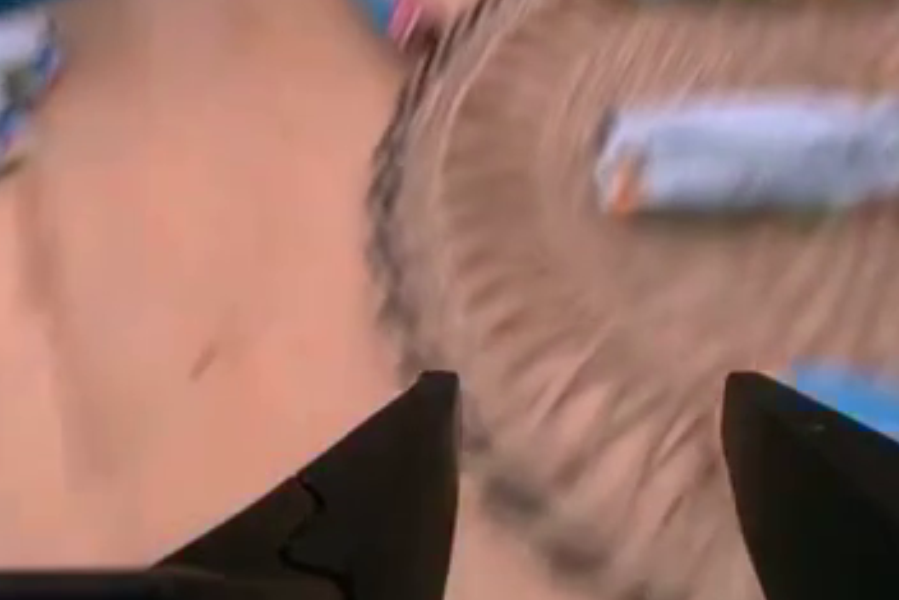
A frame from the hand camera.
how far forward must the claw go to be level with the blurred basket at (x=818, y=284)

about 6.9 in

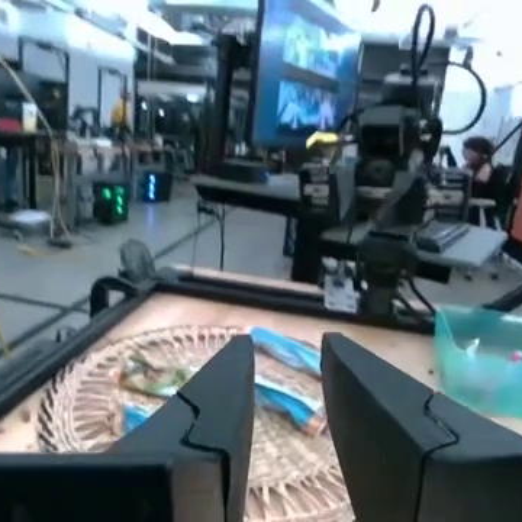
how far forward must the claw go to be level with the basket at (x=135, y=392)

about 12.2 in

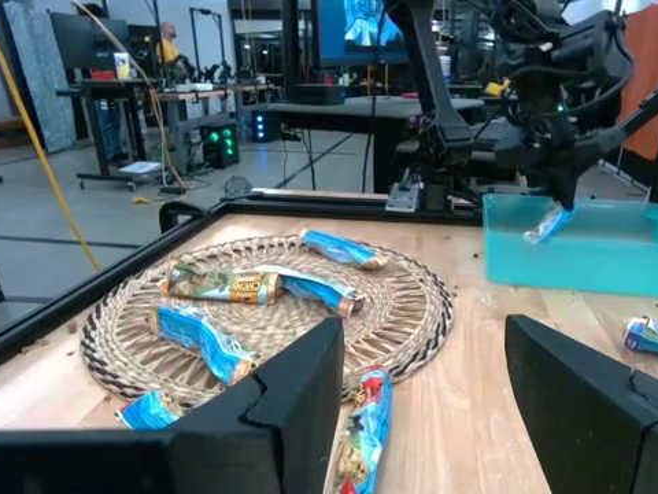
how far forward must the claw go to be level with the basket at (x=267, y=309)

about 12.3 in

